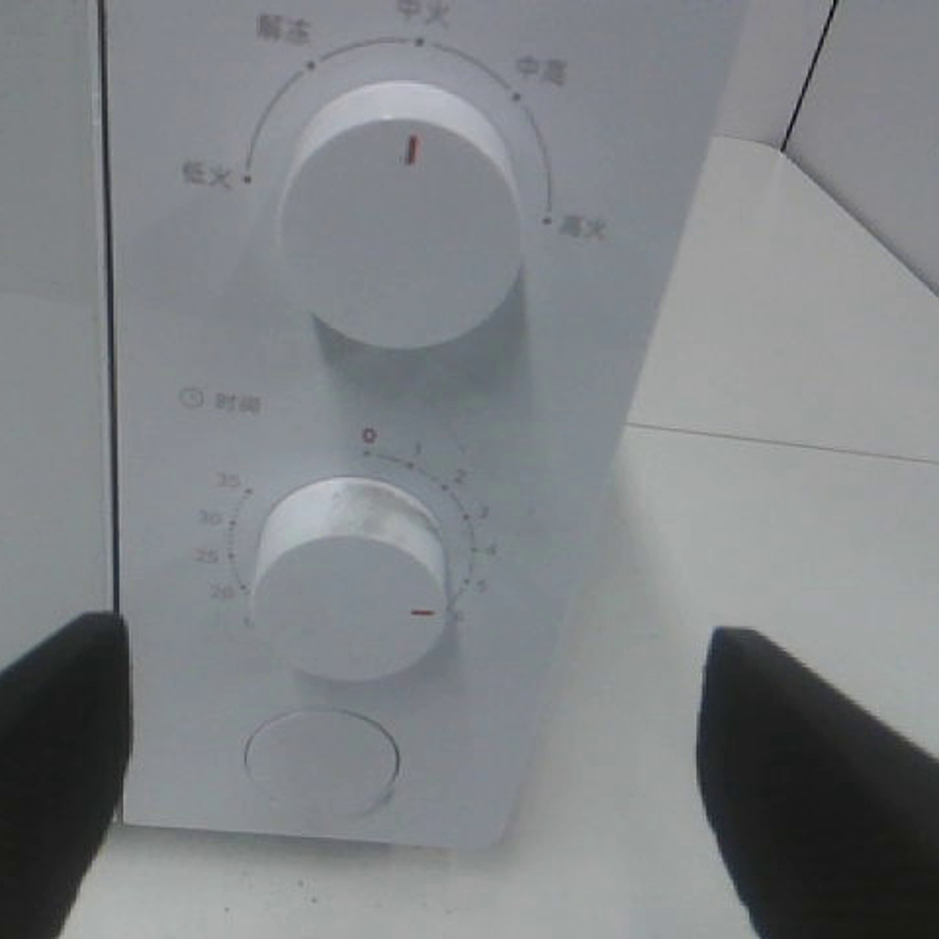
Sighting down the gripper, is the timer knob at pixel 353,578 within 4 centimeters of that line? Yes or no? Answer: Yes.
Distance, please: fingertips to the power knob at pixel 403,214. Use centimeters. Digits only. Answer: 6.6
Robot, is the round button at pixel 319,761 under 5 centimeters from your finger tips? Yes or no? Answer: No.
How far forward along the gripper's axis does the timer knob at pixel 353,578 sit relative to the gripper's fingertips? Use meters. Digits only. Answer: 0.053
